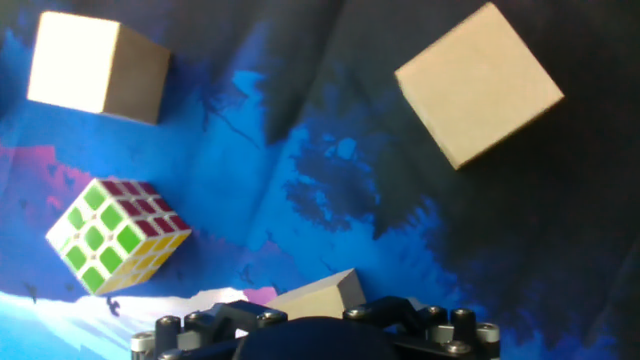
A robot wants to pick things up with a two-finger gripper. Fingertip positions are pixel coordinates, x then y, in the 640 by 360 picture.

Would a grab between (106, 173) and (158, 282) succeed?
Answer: Yes

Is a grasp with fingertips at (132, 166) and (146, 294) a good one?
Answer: Yes

